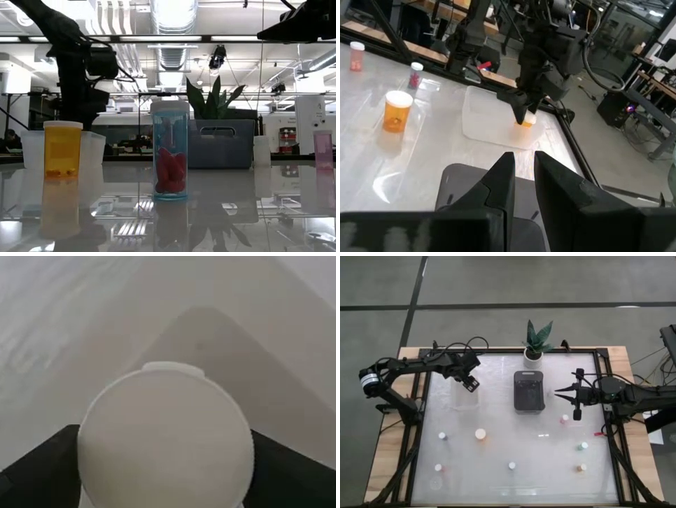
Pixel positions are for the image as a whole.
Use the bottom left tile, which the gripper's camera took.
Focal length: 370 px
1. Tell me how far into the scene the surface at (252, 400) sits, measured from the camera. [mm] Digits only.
169
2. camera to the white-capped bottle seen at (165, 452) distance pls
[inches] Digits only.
3.8
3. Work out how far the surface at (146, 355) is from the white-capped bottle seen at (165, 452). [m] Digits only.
0.081
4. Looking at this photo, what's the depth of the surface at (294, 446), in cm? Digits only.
17.0
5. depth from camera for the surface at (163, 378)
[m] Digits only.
0.095
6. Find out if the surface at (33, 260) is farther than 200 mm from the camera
No.
